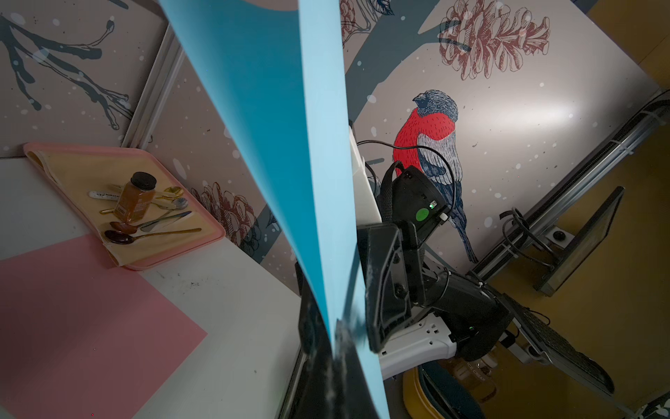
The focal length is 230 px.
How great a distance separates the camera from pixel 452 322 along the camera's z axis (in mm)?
348

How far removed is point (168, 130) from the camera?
71.3 cm

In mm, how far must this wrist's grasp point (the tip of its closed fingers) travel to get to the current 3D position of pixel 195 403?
430

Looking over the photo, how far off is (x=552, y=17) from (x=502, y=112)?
0.20 metres

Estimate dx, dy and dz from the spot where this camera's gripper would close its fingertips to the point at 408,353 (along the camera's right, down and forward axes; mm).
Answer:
(115, 163, 265)

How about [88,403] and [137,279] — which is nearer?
[88,403]

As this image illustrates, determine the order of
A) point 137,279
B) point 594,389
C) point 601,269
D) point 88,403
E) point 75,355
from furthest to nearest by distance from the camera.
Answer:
1. point 601,269
2. point 594,389
3. point 137,279
4. point 75,355
5. point 88,403

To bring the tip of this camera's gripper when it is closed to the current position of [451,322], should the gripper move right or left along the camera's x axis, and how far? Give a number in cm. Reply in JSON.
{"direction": "right", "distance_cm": 17.5}

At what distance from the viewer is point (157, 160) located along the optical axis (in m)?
0.74

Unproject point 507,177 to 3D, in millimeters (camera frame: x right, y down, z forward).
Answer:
(449, -66, 606)

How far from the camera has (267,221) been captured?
0.74 metres

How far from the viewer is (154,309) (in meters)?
0.43

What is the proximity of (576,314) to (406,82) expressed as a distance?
0.79 meters

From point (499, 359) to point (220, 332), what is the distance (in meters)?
0.80

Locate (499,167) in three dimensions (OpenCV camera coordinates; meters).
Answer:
(0.427, -0.089, 0.603)

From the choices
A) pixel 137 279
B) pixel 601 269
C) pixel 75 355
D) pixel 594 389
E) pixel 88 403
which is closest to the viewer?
pixel 88 403

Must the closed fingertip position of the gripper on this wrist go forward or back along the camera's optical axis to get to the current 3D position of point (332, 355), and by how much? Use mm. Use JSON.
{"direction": "back", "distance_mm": 19}

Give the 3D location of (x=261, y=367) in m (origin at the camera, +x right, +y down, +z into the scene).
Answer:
(-0.148, 0.312, 0.481)

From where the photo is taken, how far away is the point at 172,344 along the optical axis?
41.1 centimetres

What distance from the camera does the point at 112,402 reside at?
318mm

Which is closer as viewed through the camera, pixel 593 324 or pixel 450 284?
pixel 450 284

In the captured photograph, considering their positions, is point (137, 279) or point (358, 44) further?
point (358, 44)

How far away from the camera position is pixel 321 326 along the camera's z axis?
85mm

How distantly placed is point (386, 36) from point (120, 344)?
77.5 centimetres

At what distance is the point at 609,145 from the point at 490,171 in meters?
0.24

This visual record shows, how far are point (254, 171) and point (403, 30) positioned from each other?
658 mm

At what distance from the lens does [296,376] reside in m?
0.52
